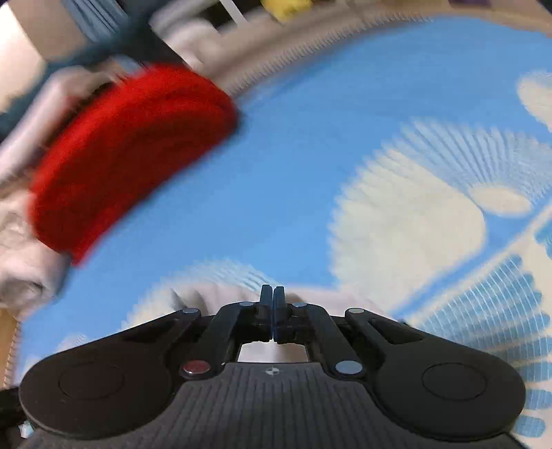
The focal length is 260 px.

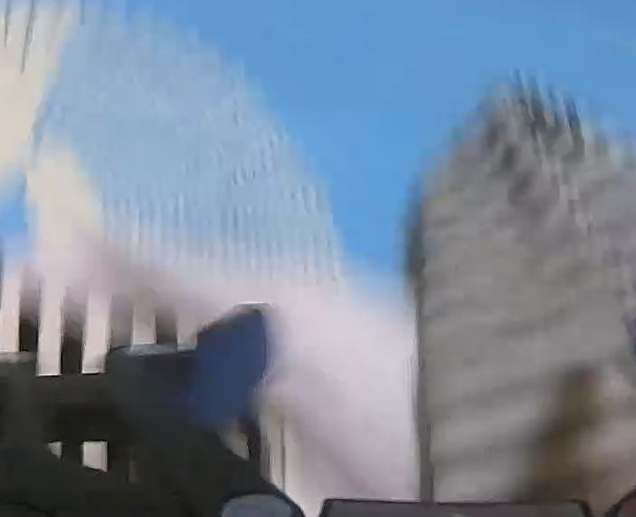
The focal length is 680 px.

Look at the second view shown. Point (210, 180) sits 0.277 metres from the camera.
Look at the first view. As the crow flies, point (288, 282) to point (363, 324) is 0.118 metres.
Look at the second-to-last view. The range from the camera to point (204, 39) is 0.752 metres.
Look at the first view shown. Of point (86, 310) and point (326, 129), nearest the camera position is point (326, 129).
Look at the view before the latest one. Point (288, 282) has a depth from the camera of 0.195 metres.
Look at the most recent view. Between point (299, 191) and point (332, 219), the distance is 0.018 metres.
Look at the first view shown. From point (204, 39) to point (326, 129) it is 0.807 metres.
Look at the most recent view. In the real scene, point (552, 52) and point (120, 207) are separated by 0.280 metres, point to point.
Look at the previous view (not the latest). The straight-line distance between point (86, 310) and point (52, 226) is 0.263 metres.
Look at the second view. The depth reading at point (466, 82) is 0.351 metres.
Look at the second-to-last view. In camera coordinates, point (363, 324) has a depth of 0.079 metres.
